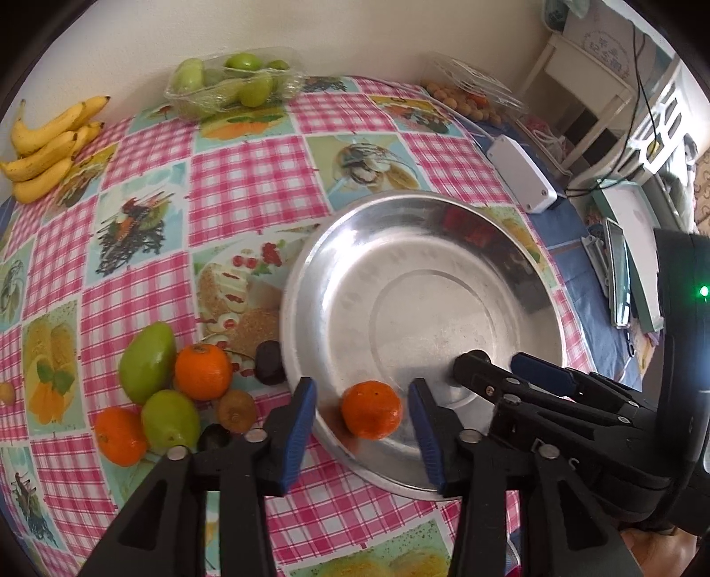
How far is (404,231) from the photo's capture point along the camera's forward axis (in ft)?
0.743

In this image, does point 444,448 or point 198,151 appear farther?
point 198,151

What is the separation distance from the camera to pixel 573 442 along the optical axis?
0.210ft

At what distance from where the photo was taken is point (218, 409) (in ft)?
0.456

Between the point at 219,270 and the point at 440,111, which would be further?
the point at 440,111

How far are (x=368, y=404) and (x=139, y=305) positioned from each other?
188 millimetres

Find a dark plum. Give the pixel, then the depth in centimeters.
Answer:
(269, 362), 15.8 centimeters

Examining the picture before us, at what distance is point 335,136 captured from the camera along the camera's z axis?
0.263m

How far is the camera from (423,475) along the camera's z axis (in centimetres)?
15.2

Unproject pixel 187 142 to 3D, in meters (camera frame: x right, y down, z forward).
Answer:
(-0.199, -0.197, 0.222)

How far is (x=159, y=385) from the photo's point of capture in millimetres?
132

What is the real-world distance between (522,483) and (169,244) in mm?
267

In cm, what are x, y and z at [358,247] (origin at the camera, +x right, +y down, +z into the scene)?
(-0.1, -5.1, 20.9)

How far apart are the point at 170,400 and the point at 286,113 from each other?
332 mm

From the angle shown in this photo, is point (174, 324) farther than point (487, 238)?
No

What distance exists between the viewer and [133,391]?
119 mm

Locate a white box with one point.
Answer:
(522, 173)

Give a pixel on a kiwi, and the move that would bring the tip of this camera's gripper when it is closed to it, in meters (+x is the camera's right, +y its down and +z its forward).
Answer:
(235,410), offset (-0.072, 0.022, 0.009)

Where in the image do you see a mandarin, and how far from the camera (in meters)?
(370,409), 0.152 meters

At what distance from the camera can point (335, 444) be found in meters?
0.137

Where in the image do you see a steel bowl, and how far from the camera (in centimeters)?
(443, 248), 23.7 centimeters

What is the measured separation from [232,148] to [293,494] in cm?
32.0
